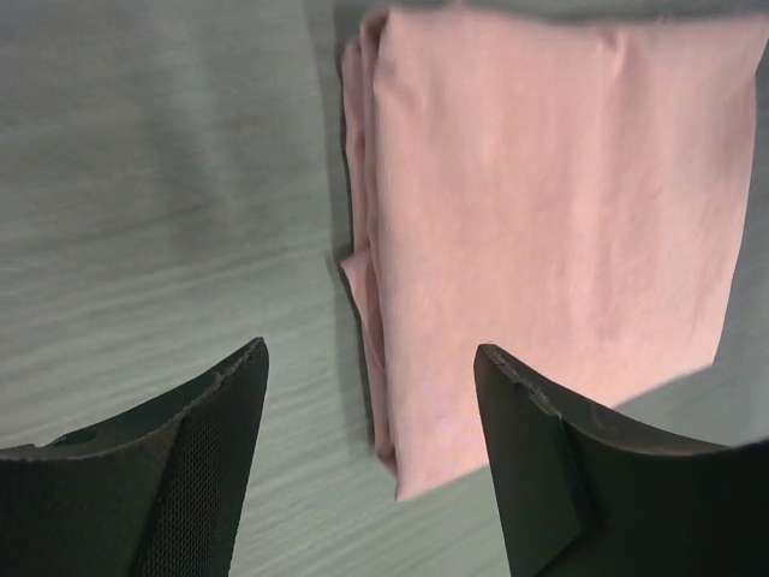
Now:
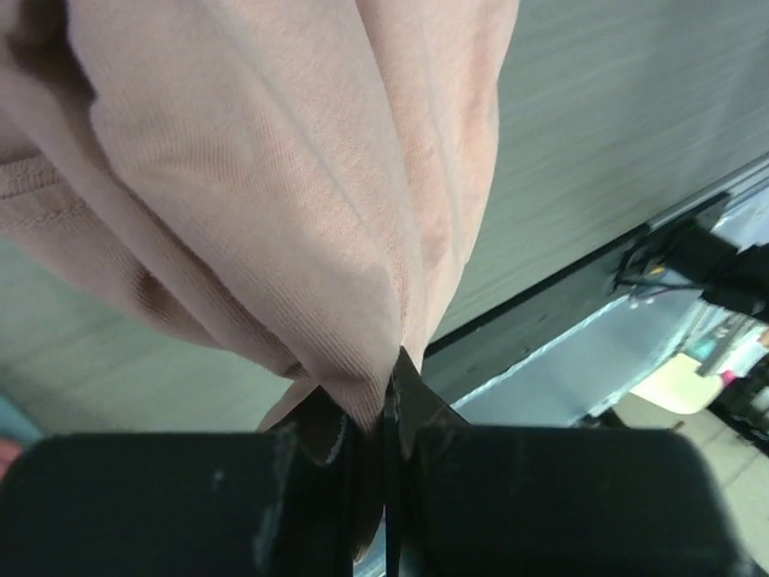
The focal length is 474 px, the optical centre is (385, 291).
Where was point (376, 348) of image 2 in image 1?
moved
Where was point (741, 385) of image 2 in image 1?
out of view
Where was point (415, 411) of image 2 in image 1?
on the gripper
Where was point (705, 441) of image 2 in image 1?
out of view
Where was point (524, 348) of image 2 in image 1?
out of view
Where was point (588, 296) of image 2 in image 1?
out of view
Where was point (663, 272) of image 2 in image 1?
out of view
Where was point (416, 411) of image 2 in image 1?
on the gripper
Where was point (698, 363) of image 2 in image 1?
out of view
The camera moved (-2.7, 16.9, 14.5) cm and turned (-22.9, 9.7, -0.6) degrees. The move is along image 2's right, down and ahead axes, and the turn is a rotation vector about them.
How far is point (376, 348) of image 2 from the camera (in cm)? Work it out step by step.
Match in image 1: it moved, so can't triangulate
Depth by eye ≈ 10.9 cm
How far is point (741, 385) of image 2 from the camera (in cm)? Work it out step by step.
Match in image 1: out of view, so can't triangulate
Depth by eye ≈ 319.6 cm
